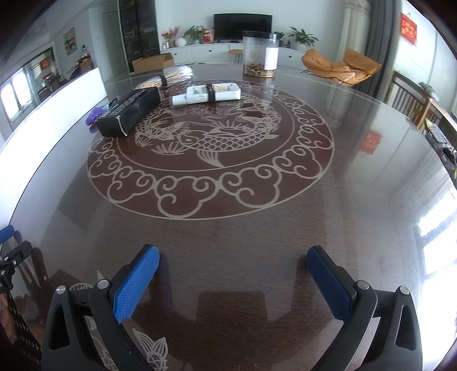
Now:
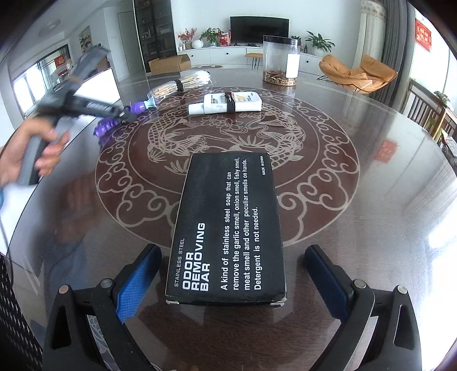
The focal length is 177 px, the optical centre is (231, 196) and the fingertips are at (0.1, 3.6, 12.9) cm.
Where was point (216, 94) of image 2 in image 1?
[198, 86]
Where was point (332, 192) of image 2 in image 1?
[306, 164]
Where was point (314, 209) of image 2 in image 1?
[288, 178]
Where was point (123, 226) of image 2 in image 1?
[114, 203]
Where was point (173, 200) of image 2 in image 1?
[159, 176]
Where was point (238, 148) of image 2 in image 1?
[218, 130]
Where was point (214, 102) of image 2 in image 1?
[195, 93]
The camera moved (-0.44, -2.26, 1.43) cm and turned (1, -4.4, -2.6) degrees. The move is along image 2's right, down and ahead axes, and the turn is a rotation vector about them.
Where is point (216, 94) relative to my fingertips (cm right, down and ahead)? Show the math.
Match in image 1: (198, 86)
Lens distortion: too large to triangulate
Estimated depth ≈ 24.7 cm
Right of the camera ≈ -2.3 cm
Down from the camera ≈ -16.3 cm
From the fingertips = (right, down, depth) − fingertips = (-2.3, -16.3, 24.7) − (0.1, 3.6, 12.9) = (-2.4, -19.9, 11.8) cm
Is that point where the fingertips would close? no
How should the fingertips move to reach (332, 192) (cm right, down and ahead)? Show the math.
Match in image 1: (306, 164)
Lens distortion: too large to triangulate
Estimated depth ≈ 14.7 cm
Right of the camera ≈ 9.6 cm
Down from the camera ≈ -0.3 cm
From the fingertips = (right, down, depth) − fingertips = (9.6, -0.3, 14.7) − (0.1, 3.6, 12.9) = (9.5, -3.9, 1.8) cm
Is that point where the fingertips would close? no
